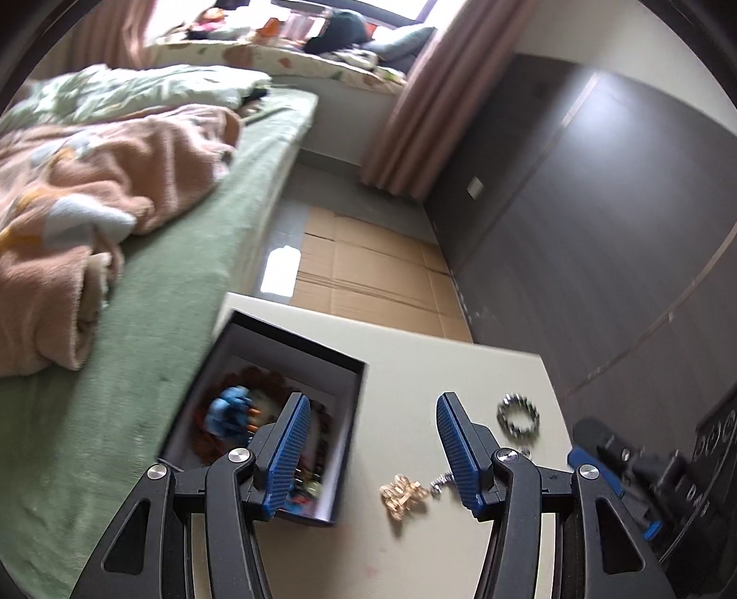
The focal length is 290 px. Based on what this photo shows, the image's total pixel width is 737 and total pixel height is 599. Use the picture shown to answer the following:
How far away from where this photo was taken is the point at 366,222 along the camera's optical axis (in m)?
1.367

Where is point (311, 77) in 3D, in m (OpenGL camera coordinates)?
(-0.298, 1.166, -1.189)

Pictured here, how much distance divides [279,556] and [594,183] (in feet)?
3.488

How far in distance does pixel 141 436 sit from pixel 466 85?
1.705 metres

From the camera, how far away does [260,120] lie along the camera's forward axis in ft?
2.148

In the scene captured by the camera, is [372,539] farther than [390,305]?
No

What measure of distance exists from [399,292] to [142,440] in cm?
100.9

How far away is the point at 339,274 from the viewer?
3.438ft

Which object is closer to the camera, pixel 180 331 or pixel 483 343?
pixel 180 331

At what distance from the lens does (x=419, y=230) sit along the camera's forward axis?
1.531 m

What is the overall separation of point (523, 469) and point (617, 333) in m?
0.742

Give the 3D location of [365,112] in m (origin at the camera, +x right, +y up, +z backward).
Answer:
(-0.019, 1.026, -1.371)

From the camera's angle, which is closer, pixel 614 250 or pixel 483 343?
pixel 614 250

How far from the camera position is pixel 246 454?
7.2 centimetres

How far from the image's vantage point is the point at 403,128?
1319 mm

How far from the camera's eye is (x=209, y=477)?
6.0 centimetres

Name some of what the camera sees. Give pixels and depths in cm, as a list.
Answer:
- box (262, 347): 20.5 cm

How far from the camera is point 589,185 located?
2.198 ft
